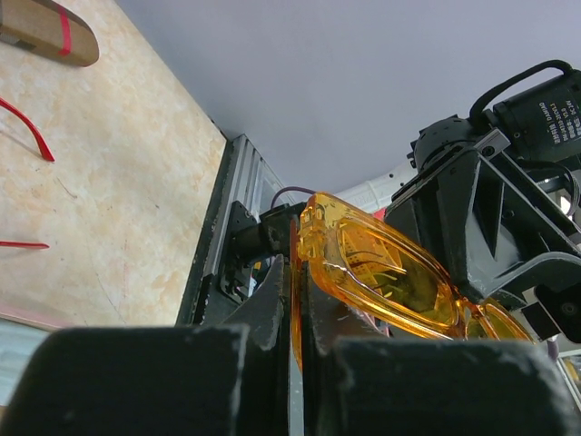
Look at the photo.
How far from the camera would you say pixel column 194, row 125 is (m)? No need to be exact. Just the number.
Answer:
0.65
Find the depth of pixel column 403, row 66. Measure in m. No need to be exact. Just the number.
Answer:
0.70
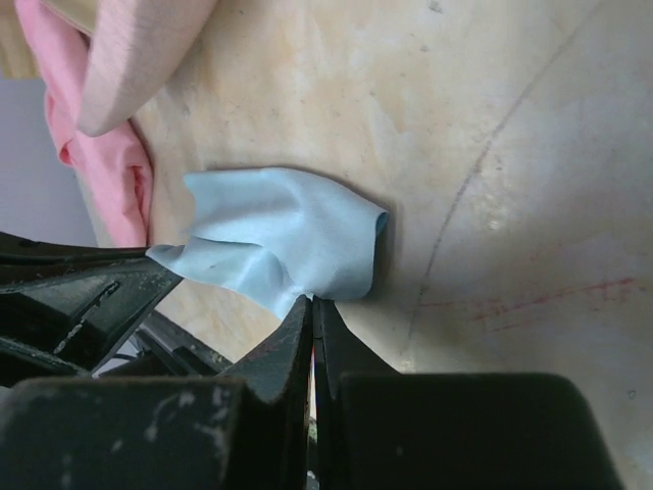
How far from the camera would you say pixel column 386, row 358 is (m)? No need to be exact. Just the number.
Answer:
0.14
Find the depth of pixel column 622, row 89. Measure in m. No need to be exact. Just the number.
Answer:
0.07
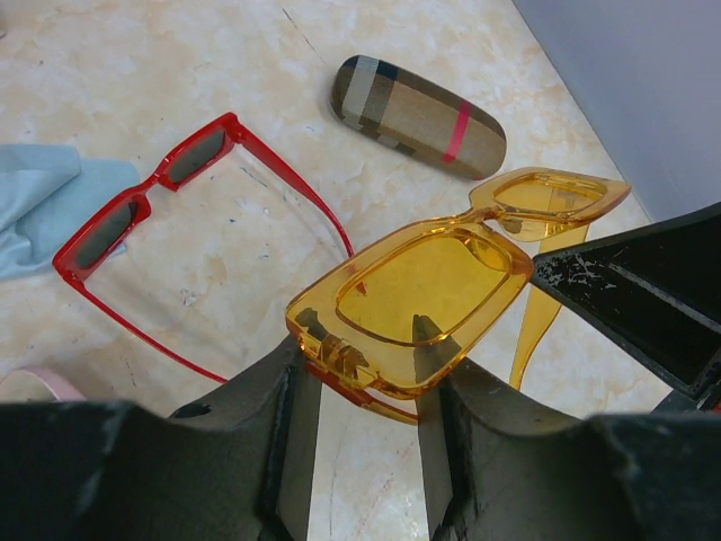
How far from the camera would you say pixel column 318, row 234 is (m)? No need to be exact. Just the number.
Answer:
0.33
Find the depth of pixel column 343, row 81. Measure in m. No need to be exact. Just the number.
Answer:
0.35
